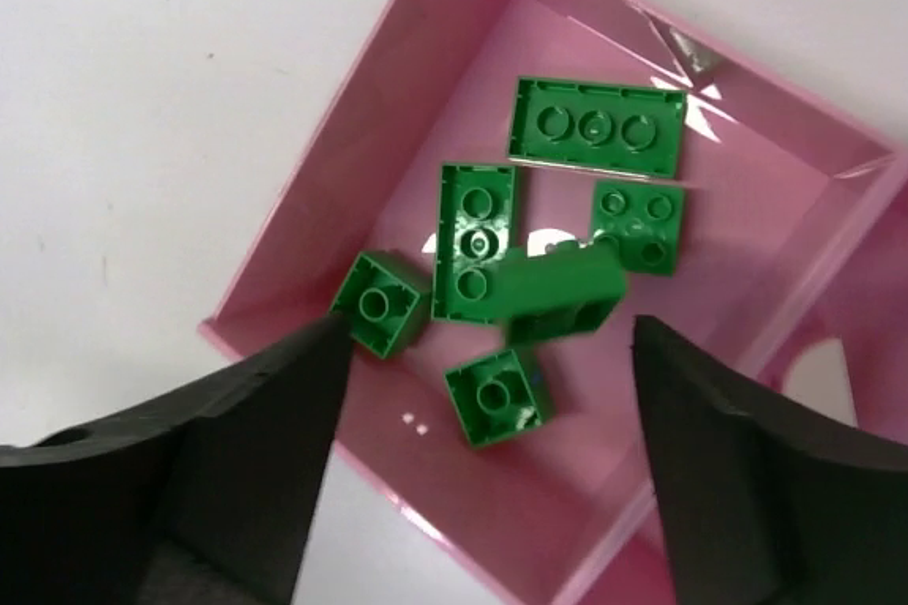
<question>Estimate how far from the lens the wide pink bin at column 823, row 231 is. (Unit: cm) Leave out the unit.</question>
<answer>17.4</answer>
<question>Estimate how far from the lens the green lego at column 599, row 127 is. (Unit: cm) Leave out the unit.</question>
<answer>23.1</answer>
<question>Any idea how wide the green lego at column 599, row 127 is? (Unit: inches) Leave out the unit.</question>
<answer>1.2</answer>
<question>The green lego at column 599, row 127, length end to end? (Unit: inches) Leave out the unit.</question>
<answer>2.5</answer>
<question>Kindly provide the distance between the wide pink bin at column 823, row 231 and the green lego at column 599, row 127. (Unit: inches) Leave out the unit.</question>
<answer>3.5</answer>
